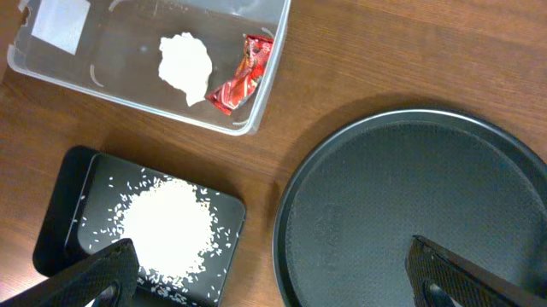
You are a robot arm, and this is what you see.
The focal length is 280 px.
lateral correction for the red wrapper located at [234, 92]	Left.
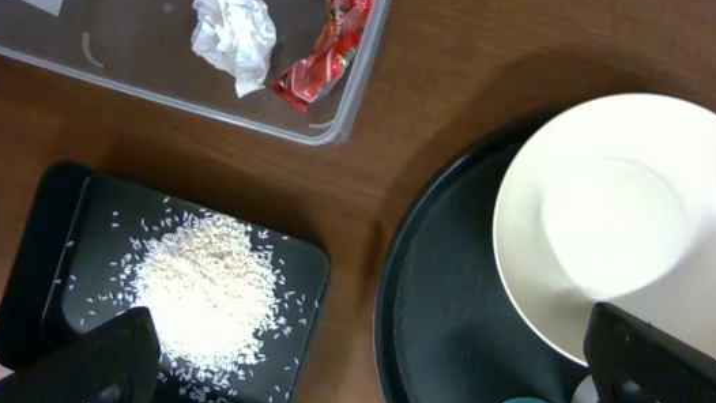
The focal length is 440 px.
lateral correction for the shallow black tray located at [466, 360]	Right.
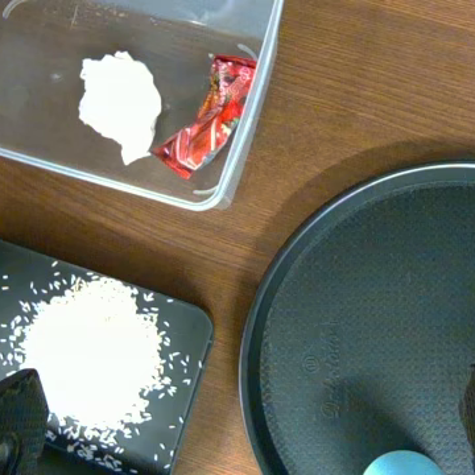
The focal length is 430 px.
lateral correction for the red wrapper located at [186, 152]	Left.
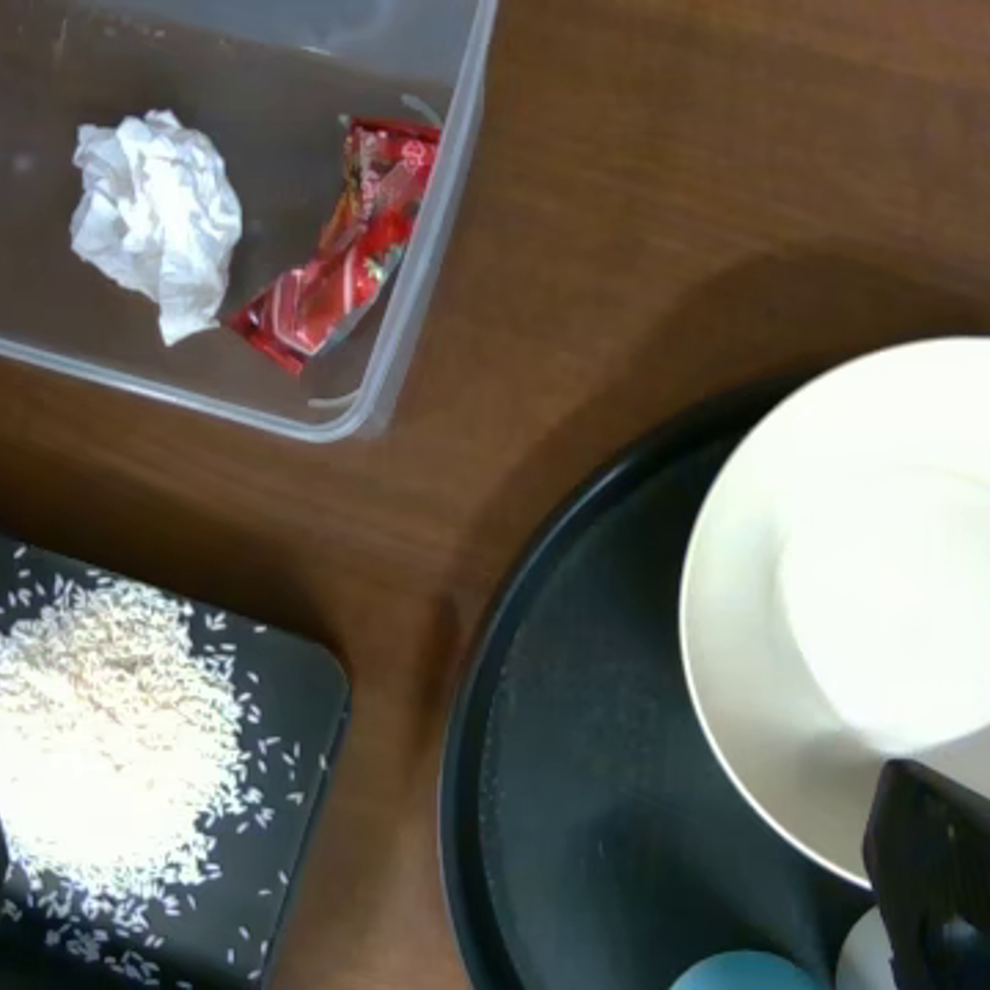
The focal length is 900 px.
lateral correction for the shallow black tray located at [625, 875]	Right.
